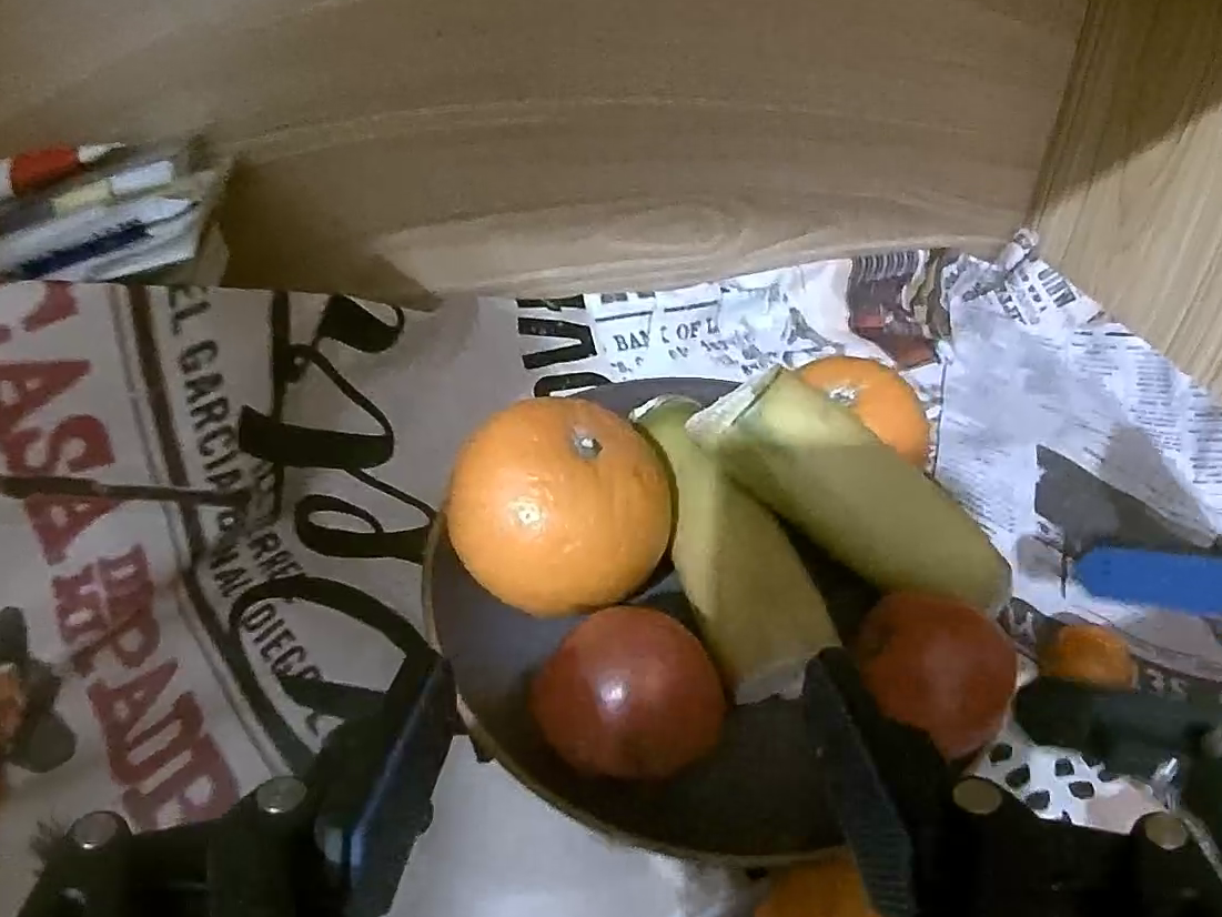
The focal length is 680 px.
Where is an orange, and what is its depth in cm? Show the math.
Location: (559, 504)
Edges: (446, 506), (672, 506)
Size in pixels = 672 - 446 = 226 px
True size: about 6.4 cm
Distance = focal length * true size / size in pixels = 680 * 6.4 / 226 = 19.3 cm
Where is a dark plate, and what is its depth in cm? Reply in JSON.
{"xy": [744, 805], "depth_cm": 16.1}
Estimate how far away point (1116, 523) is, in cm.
27.6
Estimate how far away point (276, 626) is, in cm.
19.5
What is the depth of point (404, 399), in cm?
27.1
